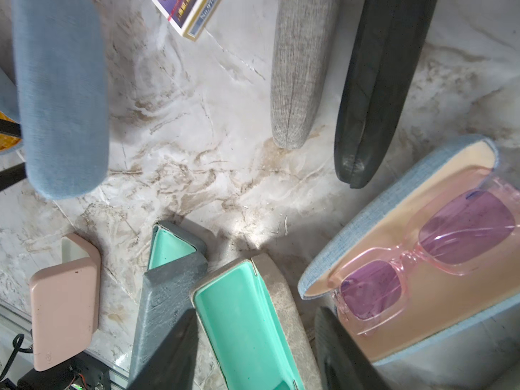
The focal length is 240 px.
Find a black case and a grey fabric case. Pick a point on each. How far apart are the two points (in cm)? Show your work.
Black case: at (377, 81), depth ≈ 13.1 cm
Grey fabric case: at (303, 63), depth ≈ 14.2 cm
Difference in the image plane ≈ 4.1 cm
Depth difference = 14.2 − 13.1 = 1.1 cm
Total distance = √(difference in the image plane² + depth difference²) = √(4.1² + 1.1²) = 4.2 cm
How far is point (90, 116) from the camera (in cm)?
21.1
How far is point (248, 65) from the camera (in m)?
0.212
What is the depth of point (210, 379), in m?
0.332
